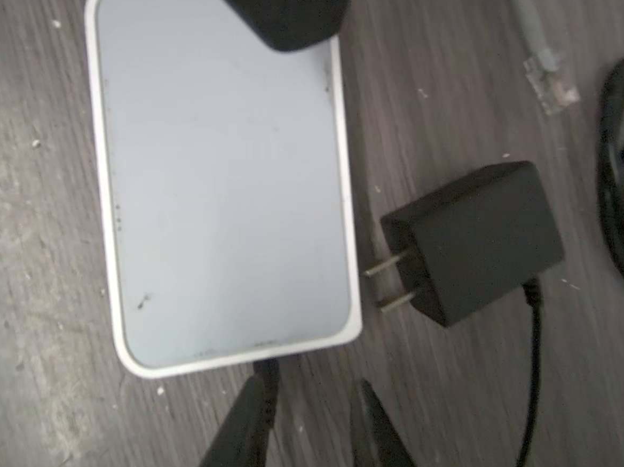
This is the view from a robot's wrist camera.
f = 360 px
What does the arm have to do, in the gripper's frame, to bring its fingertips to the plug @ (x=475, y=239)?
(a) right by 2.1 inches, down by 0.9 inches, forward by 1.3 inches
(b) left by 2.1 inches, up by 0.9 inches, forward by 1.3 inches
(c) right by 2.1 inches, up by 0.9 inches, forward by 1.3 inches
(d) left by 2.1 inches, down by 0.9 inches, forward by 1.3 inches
(c)
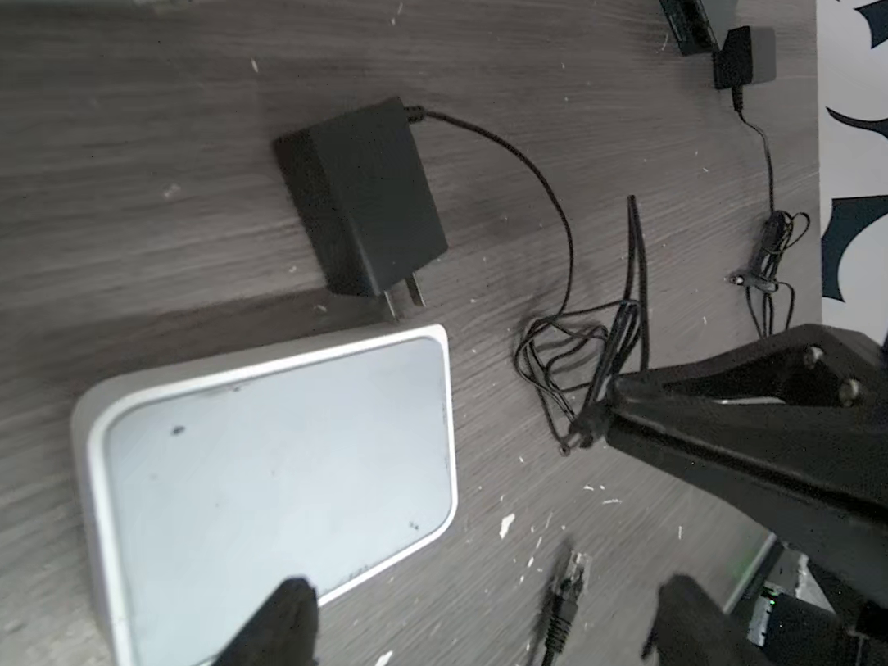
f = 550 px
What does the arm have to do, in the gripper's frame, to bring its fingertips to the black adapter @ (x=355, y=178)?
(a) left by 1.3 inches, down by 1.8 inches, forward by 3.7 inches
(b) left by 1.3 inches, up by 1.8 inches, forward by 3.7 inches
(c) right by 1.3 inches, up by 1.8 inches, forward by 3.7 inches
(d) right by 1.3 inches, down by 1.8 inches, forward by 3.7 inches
(b)
